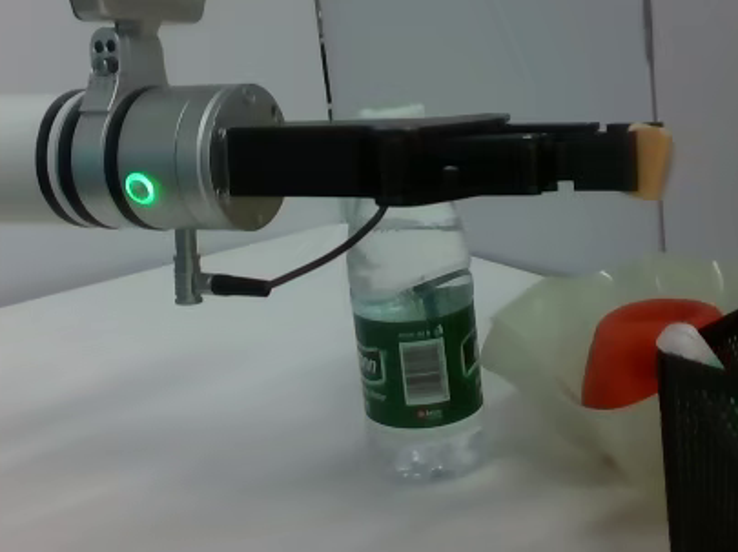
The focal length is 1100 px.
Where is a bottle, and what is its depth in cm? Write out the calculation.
Location: (410, 279)
Edge pixels: (359, 350), (477, 336)
Size in the image = √((477 - 359)² + (350 - 336)²) = 119 px
Actual size ≈ 5.6 cm
Depth = focal length × actual size / size in the image = 1100 × 5.6 / 119 = 51.8 cm
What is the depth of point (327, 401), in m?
0.642
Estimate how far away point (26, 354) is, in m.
0.787
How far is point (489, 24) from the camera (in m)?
0.832
